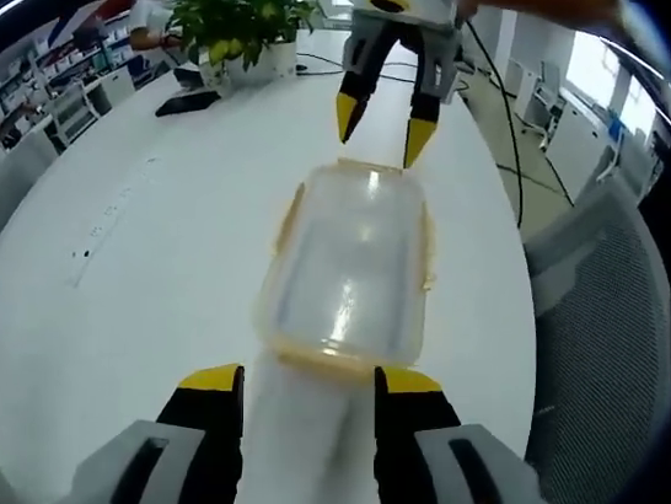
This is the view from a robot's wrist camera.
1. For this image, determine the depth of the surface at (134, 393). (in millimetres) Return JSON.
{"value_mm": 161}
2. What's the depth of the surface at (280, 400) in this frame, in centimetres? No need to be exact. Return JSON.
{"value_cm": 18}
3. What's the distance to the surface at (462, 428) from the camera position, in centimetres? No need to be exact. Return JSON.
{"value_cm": 6}
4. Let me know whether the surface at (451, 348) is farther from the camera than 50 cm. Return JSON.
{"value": false}
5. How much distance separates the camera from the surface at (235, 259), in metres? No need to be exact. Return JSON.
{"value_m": 0.25}
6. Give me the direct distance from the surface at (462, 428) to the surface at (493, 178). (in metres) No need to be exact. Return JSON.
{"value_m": 0.42}
